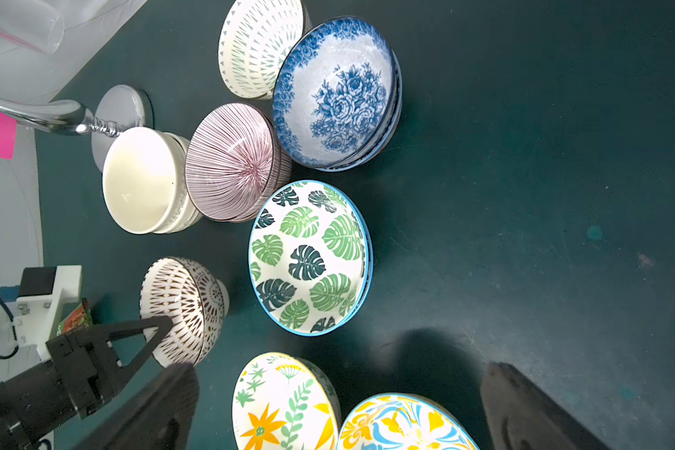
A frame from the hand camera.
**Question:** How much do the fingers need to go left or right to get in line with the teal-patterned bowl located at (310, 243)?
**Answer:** For the teal-patterned bowl located at (310, 243): 0.023 metres to the left.

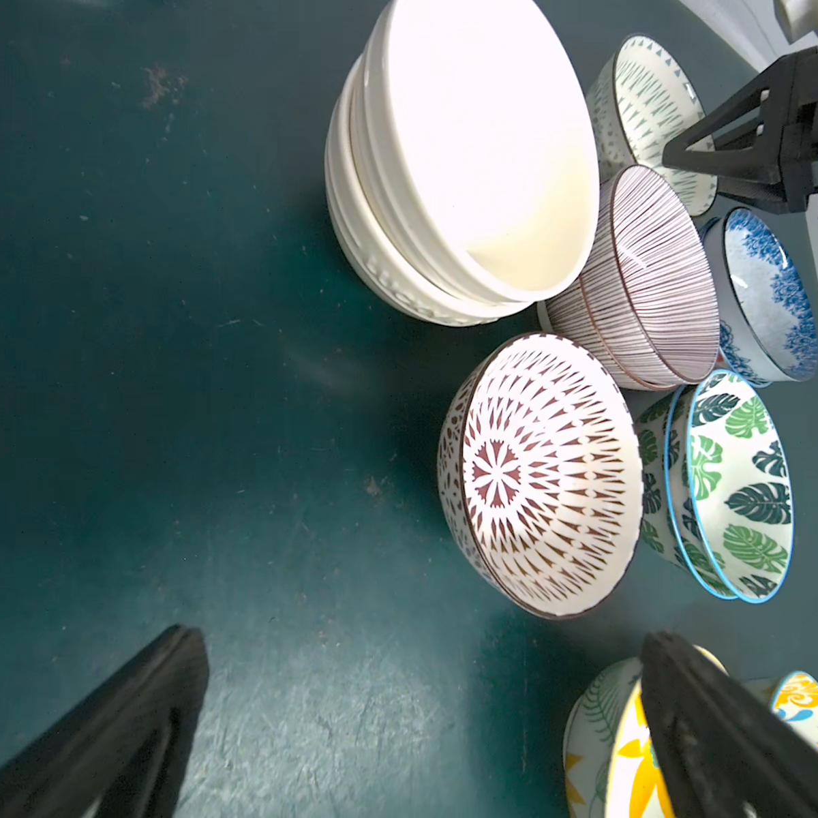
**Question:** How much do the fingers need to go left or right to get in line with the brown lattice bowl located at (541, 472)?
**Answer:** For the brown lattice bowl located at (541, 472): 0.061 metres to the right.

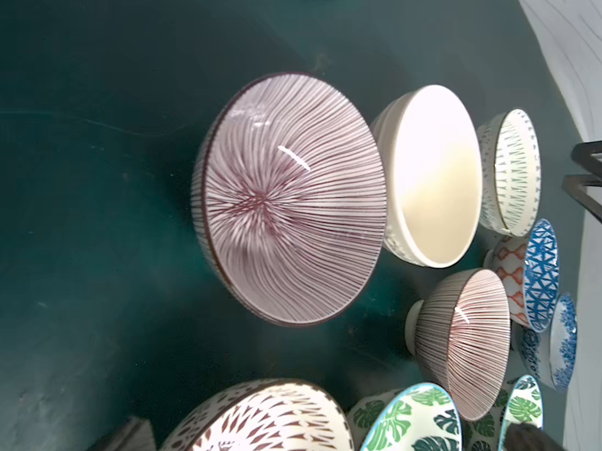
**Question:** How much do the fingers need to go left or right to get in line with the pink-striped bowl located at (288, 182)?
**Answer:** For the pink-striped bowl located at (288, 182): 0.024 metres to the left.

